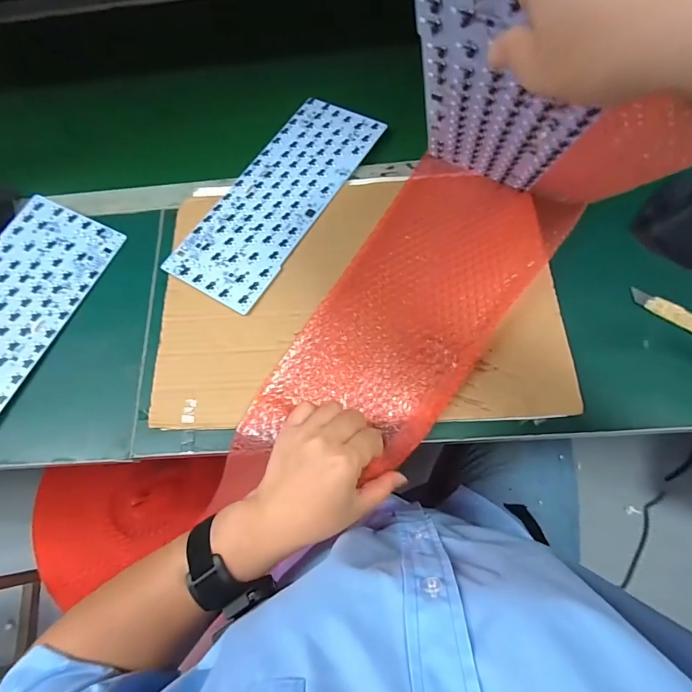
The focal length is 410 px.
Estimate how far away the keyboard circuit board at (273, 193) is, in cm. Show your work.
Opposite edges: (342, 107), (202, 293)
Physical span ≈ 27.9 cm
Apparent span = √((342 − 202)² + (293 − 107)²) = 233 px
Depth = focal length × physical span / apparent span = 410 × 27.9 / 233 = 49.1 cm
